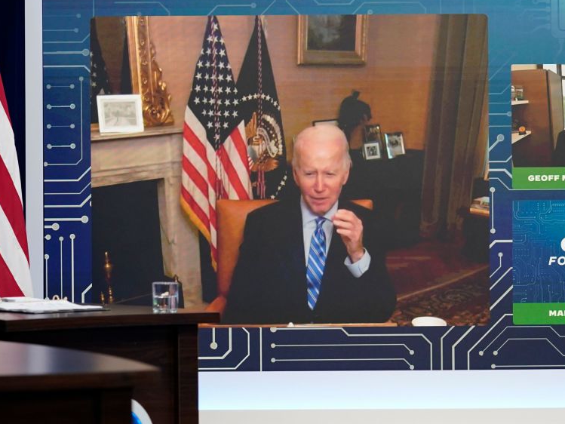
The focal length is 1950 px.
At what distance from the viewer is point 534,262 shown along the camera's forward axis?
9643 millimetres

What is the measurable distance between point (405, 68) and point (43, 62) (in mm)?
1786

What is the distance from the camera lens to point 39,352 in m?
4.61

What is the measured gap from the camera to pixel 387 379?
965 cm

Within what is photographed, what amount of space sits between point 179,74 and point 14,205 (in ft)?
4.36

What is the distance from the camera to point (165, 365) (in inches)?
249

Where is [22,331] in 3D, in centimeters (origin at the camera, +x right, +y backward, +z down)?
(-80, -596, 37)

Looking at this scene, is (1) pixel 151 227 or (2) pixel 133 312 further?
(1) pixel 151 227

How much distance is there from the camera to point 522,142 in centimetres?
963

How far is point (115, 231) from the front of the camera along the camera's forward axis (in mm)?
9652

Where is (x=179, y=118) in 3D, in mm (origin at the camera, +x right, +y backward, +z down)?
(-509, -9611, -459)

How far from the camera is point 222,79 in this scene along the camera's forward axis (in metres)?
9.62

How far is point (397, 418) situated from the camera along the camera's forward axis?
379 inches

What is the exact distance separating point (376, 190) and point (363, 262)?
0.36 meters

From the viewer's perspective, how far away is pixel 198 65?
31.6 ft

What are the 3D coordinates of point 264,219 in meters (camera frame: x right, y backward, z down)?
(-0.09, -9.65, 0.04)

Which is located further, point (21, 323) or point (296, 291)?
point (296, 291)

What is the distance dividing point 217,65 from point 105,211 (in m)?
0.91

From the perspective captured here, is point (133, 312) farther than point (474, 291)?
No

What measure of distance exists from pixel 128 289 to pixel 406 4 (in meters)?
1.97

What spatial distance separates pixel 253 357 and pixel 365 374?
56 cm
